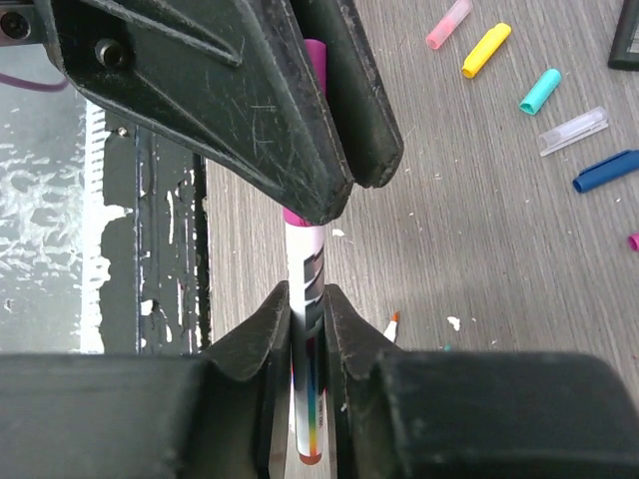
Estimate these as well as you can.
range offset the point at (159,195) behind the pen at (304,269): 26 cm
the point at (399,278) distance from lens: 29 cm
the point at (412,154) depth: 30 cm
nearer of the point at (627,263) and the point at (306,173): The point at (306,173)
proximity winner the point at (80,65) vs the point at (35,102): The point at (80,65)
